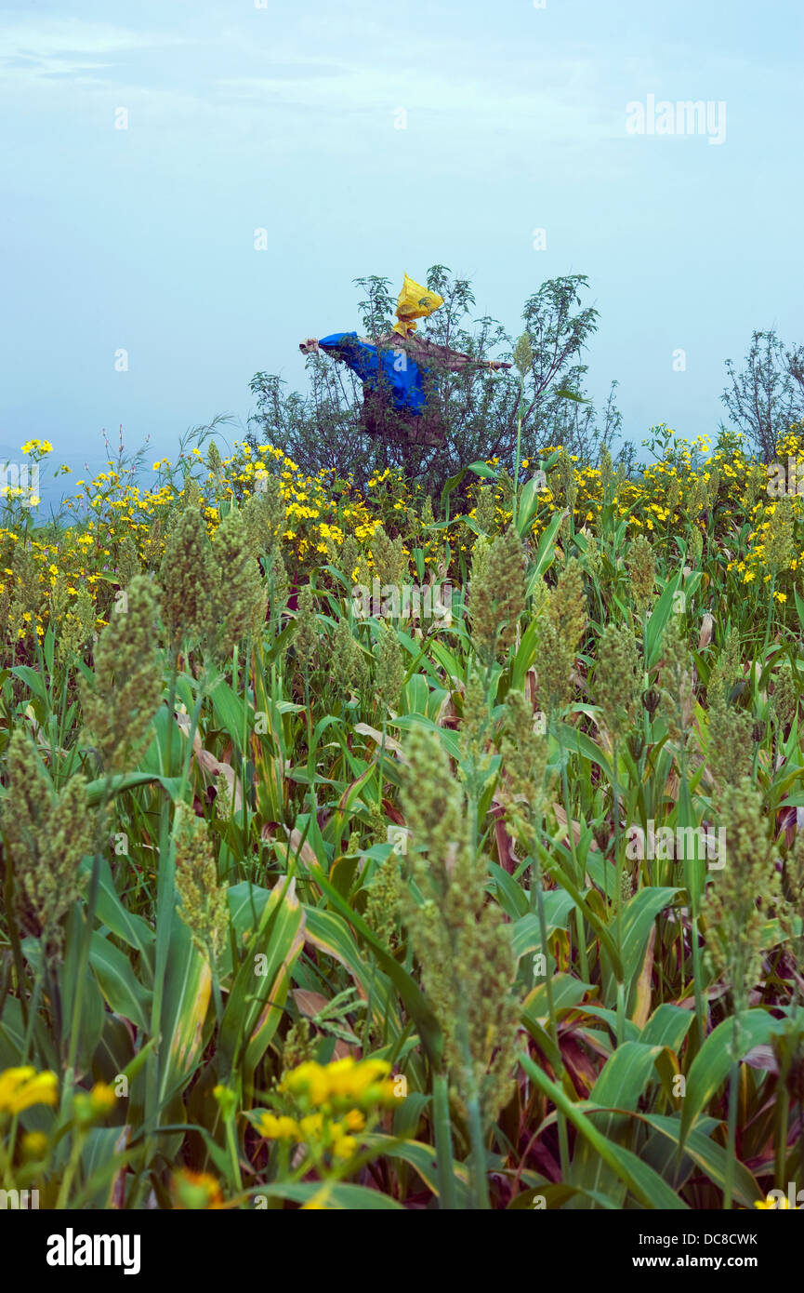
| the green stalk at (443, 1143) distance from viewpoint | 1.39 m |
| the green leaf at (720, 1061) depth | 1.62 m |
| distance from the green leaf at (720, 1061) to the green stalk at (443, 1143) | 0.45 m |
